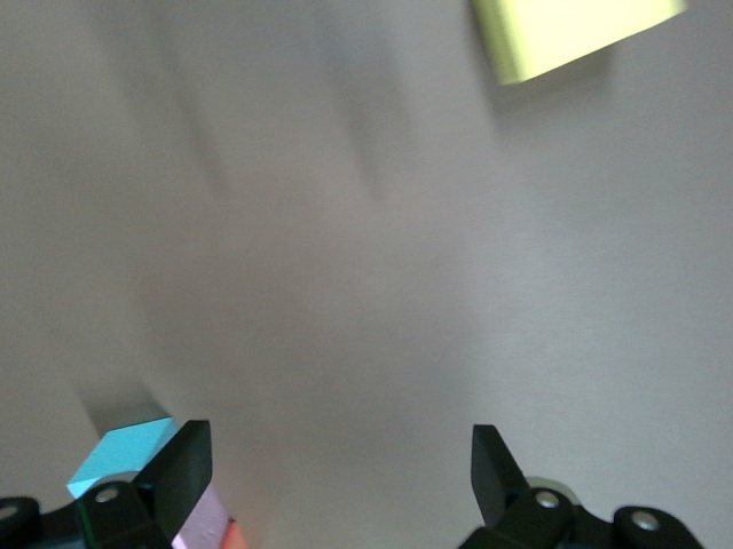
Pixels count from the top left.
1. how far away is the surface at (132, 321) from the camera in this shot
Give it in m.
0.335 metres
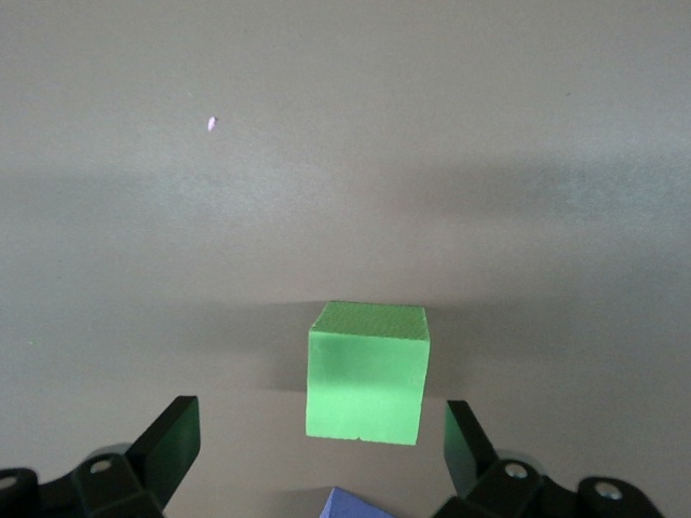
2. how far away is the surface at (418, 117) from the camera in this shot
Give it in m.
0.246 metres
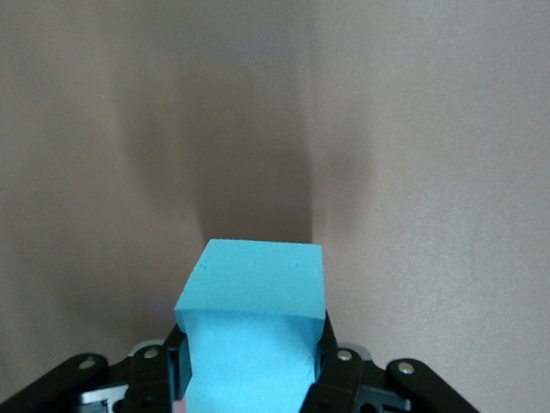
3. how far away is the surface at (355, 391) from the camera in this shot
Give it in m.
0.092 metres
